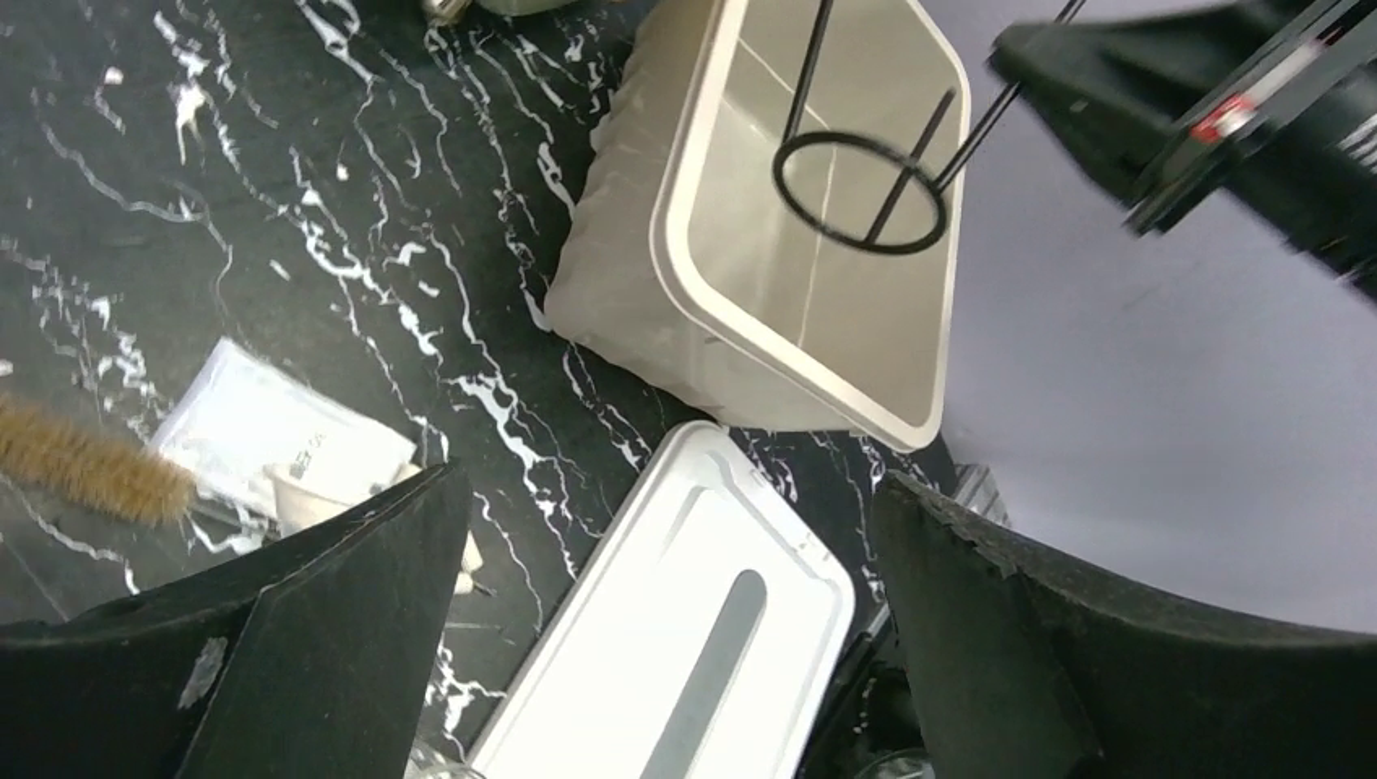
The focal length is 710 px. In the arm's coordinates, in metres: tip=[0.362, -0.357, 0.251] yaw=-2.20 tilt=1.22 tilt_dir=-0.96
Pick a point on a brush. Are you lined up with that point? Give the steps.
Brush: at (93, 469)
Going straight down, the gripper lands at: (335, 513)
Gap right in the picture ≈ -0.087 m
Gap up in the picture ≈ 0.013 m
Picture right, in the arm's axes = (cos(yaw), sin(yaw)) = (cos(-2.20), sin(-2.20)) = (-0.589, -0.808)
Picture up, in the arm's axes = (-sin(yaw), cos(yaw)) = (0.808, -0.589)
Move = gap right × picture right + gap up × picture up = -0.087 × (-0.589, -0.808) + 0.013 × (0.808, -0.589) = (0.062, 0.063) m
New position = tip + move = (0.362, -0.357) + (0.062, 0.063) = (0.424, -0.294) m
Length of the move = √(0.062² + 0.063²) = 0.088 m
Lined up (within 0.02 m)? 0.088 ≥ 0.02, so no
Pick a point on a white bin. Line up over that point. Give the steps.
White bin: at (776, 365)
Going straight down, the gripper lands at: (335, 513)
Gap right in the picture ≈ 0.139 m
Gap up in the picture ≈ 0.066 m
Picture right, in the arm's axes = (cos(yaw), sin(yaw)) = (cos(-2.20), sin(-2.20)) = (-0.589, -0.808)
Picture up, in the arm's axes = (-sin(yaw), cos(yaw)) = (0.808, -0.589)
Move = gap right × picture right + gap up × picture up = 0.139 × (-0.589, -0.808) + 0.066 × (0.808, -0.589) = (-0.029, -0.151) m
New position = tip + move = (0.362, -0.357) + (-0.029, -0.151) = (0.333, -0.508) m
Length of the move = √((-0.029)² + (-0.151)²) = 0.154 m
Lined up to begin with (within 0.02 m)? 0.154 ≥ 0.02, so no
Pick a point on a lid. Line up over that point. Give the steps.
Lid: at (676, 672)
Going straight down, the gripper lands at: (335, 513)
Gap right in the picture ≈ 0.197 m
Gap up in the picture ≈ -0.087 m
Picture right, in the arm's axes = (cos(yaw), sin(yaw)) = (cos(-2.20), sin(-2.20)) = (-0.589, -0.808)
Picture up, in the arm's axes = (-sin(yaw), cos(yaw)) = (0.808, -0.589)
Move = gap right × picture right + gap up × picture up = 0.197 × (-0.589, -0.808) + (-0.087) × (0.808, -0.589) = (-0.186, -0.108) m
New position = tip + move = (0.362, -0.357) + (-0.186, -0.108) = (0.176, -0.465) m
Length of the move = √((-0.186)² + (-0.108)²) = 0.215 m
Lined up to begin with (within 0.02 m)? 0.215 ≥ 0.02, so no
